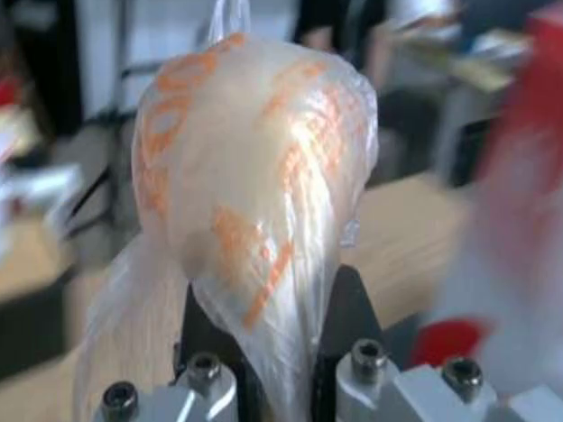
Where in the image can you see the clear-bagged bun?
(253, 174)

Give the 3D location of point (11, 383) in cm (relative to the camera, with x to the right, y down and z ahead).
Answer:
(-28.2, 13.5, 42.2)

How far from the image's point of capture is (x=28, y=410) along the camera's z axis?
1.332ft

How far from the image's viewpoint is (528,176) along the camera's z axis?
326 millimetres

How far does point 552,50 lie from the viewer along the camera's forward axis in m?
0.310

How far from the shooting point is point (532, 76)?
0.318 metres

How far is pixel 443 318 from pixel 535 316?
0.087 m

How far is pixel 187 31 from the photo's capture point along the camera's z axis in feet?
8.709

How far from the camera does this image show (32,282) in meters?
0.422

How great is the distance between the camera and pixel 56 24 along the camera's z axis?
6.826ft

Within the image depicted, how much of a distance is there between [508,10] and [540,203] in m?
1.258

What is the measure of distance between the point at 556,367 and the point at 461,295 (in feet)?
0.263

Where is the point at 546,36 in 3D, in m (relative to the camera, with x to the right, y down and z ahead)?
(0.175, -0.087, 0.317)

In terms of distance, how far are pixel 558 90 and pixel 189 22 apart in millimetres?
2583

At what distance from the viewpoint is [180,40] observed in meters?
2.654
